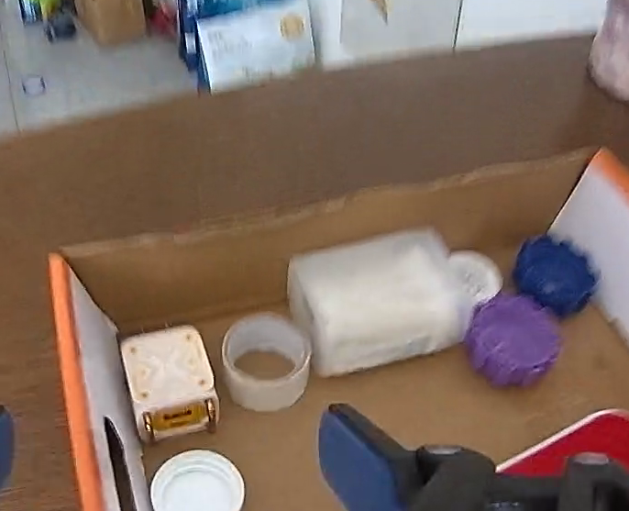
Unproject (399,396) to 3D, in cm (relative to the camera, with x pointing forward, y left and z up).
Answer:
(34.1, -4.4, -7.0)

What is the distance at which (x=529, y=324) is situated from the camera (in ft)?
1.16

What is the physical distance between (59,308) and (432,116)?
1.144 ft

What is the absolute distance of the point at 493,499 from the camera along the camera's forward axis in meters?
0.10

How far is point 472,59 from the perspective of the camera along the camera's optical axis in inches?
23.79

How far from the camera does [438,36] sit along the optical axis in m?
1.22

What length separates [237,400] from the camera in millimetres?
326

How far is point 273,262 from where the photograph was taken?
1.157 feet

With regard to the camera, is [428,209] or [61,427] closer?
[61,427]

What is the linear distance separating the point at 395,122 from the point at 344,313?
230 millimetres

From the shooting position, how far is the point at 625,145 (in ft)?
1.73

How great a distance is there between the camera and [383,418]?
1.085 ft

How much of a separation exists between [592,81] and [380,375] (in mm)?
409

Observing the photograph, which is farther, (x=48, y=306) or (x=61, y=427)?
(x=48, y=306)

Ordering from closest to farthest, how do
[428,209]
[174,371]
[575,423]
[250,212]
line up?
[174,371], [575,423], [428,209], [250,212]

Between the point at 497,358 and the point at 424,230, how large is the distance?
3.12 inches

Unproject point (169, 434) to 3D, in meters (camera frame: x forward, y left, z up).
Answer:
(0.308, 0.066, -0.084)

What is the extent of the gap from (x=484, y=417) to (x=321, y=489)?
0.306ft

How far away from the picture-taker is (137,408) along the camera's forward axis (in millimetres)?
288

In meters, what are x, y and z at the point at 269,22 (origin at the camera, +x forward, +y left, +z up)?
(1.616, 0.097, 0.570)

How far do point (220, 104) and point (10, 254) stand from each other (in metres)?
0.21

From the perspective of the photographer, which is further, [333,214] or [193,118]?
[193,118]

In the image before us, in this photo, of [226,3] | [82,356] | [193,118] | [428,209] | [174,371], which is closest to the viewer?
[82,356]
